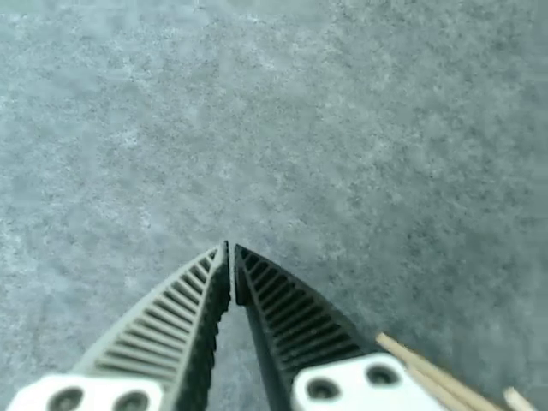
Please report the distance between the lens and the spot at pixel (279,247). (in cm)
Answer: I'd say 15.1 centimetres.
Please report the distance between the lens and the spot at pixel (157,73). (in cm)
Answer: I'd say 15.7 centimetres.
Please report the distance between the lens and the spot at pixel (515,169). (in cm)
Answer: I'd say 16.3 centimetres.
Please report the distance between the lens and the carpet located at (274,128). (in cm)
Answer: I'd say 15.7 centimetres.
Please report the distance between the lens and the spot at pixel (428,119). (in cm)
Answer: I'd say 16.3 centimetres.
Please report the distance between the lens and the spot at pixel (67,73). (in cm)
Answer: I'd say 15.4 centimetres.
